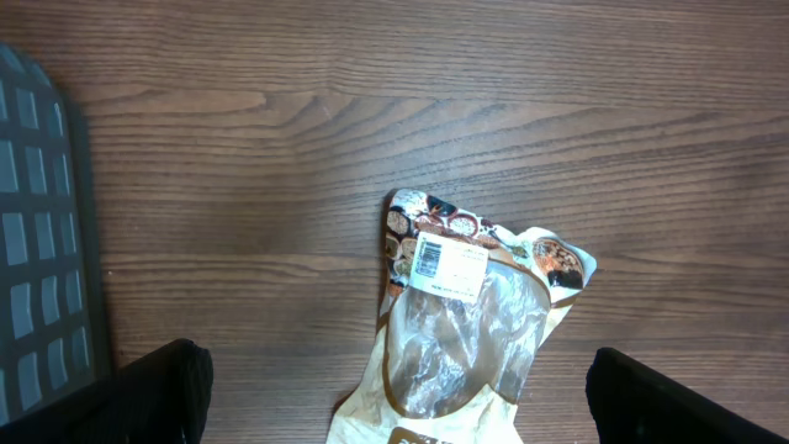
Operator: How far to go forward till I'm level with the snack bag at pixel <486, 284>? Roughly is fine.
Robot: Looks like 0.16 m.
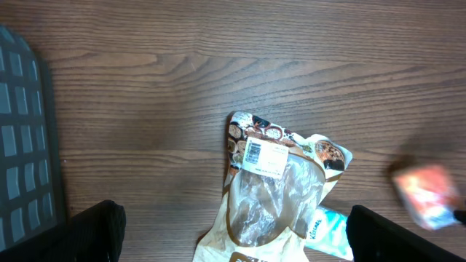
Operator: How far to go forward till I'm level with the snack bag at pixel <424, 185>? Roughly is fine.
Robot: Looks like 0.17 m.
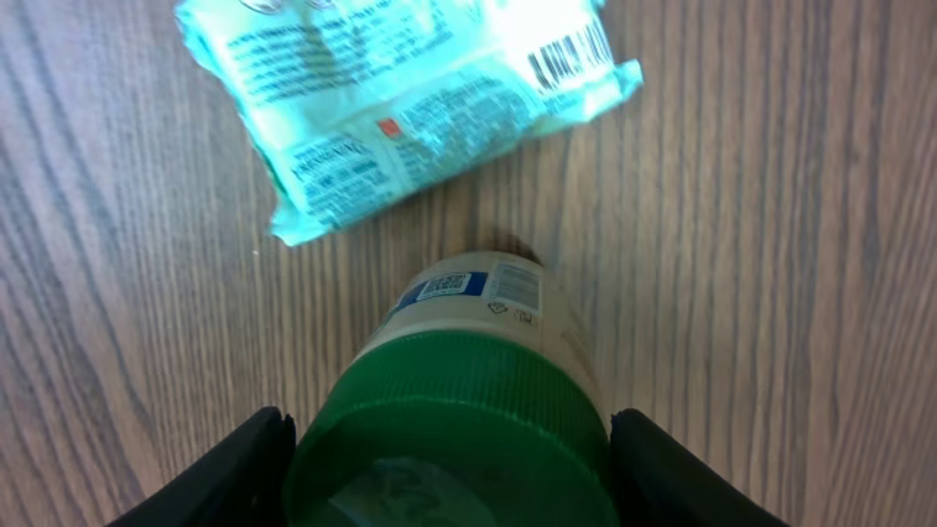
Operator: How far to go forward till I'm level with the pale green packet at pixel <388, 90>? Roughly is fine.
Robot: Looks like 0.07 m.
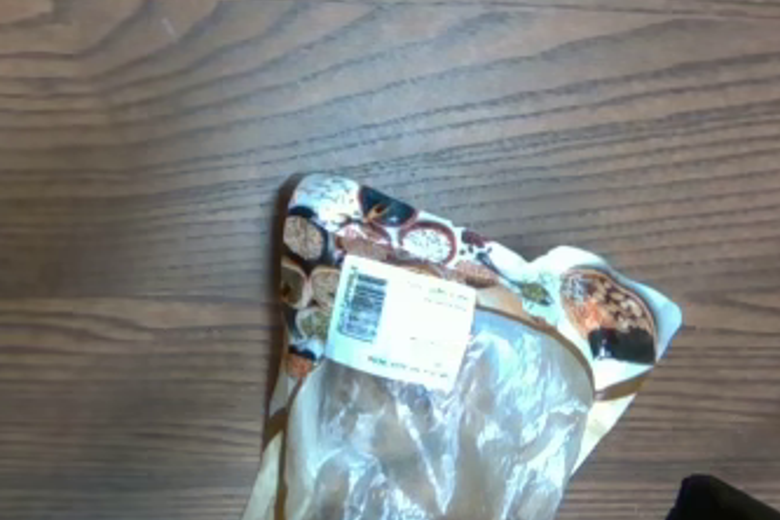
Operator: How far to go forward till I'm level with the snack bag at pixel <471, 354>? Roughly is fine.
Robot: Looks like 0.16 m.
